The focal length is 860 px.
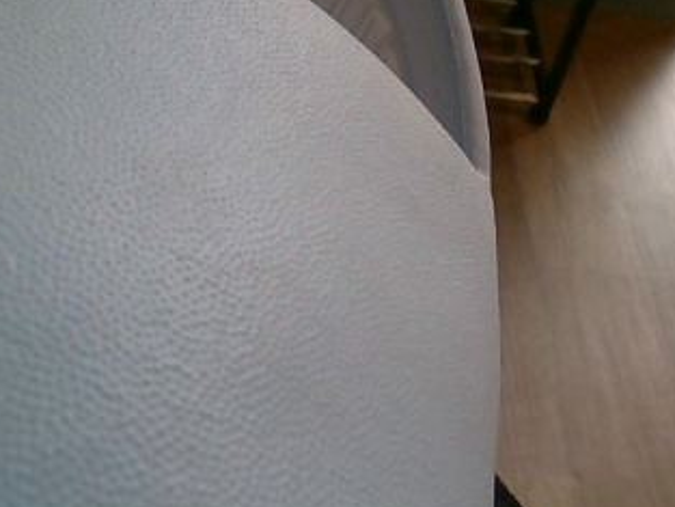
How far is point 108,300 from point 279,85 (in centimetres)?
2.3

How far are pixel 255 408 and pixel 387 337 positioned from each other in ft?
0.042

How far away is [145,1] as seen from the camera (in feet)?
0.220

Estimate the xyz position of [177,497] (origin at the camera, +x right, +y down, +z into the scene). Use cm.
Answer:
(-1.0, 1.5, 5.4)

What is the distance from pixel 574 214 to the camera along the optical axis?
0.792 metres

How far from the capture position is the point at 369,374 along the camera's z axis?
6.3cm

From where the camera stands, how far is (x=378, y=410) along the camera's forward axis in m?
0.063

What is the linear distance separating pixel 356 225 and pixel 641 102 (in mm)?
936

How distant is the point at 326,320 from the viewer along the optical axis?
62 mm

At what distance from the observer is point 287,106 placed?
0.223 feet

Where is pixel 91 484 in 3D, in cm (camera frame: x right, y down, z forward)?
(-1.5, 1.4, 5.3)

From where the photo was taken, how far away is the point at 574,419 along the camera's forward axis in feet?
2.108

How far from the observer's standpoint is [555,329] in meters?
0.699

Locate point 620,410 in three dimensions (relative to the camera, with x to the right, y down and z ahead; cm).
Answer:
(22.0, 12.3, 65.4)

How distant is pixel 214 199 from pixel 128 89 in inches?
0.40

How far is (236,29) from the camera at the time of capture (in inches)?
2.72
